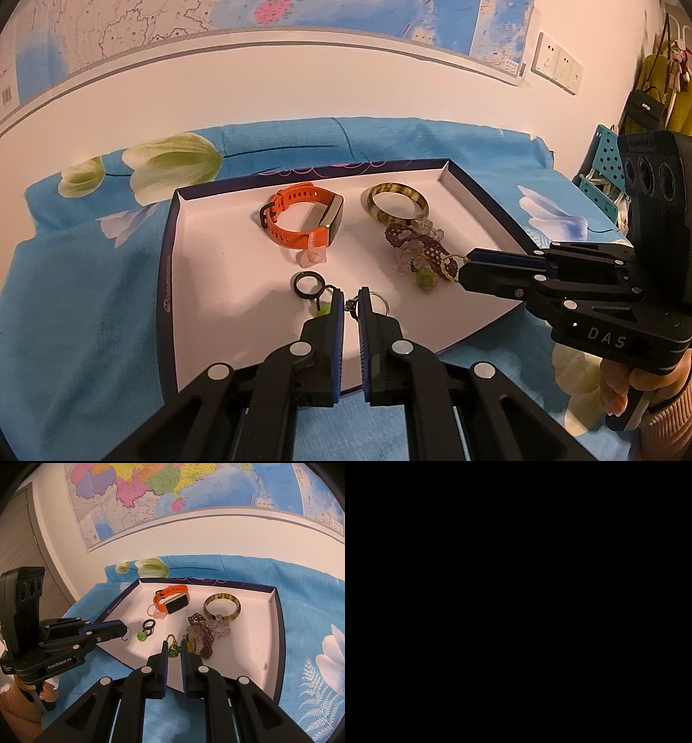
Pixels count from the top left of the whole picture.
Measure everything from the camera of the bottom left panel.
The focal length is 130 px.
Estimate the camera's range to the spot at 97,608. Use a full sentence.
In camera coordinates, the spot at 97,608 has a depth of 32.2 cm.

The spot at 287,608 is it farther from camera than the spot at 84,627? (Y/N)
Y

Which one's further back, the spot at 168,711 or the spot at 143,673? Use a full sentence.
In this photo, of the spot at 168,711 and the spot at 143,673, the more distant one is the spot at 168,711.

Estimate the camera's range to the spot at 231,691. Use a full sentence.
The spot at 231,691 lies at roughly 6.3 cm from the camera.

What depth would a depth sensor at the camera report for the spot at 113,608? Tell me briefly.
The depth of the spot at 113,608 is 25.9 cm.

